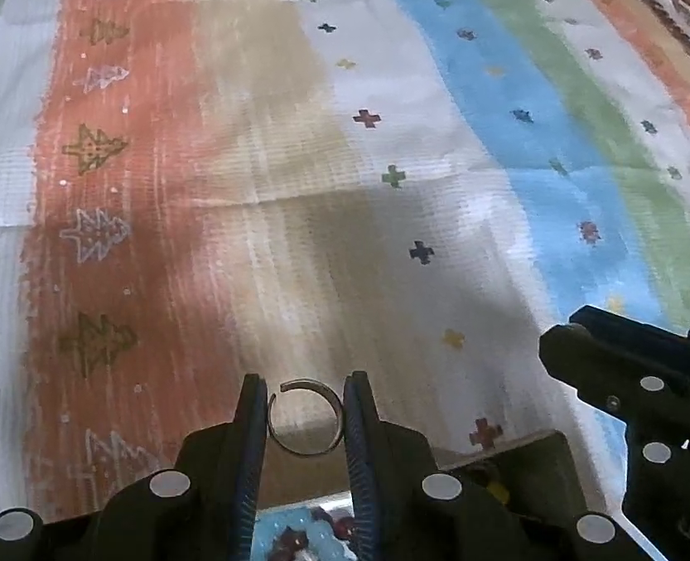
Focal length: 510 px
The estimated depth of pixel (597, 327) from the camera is 155 mm.
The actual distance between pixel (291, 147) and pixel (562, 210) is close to 200 mm.
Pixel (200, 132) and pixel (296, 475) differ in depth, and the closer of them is pixel (296, 475).
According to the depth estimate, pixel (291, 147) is 326 mm from the camera.
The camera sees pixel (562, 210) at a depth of 347 mm.
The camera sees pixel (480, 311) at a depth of 294 mm.
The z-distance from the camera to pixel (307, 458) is 235 mm.
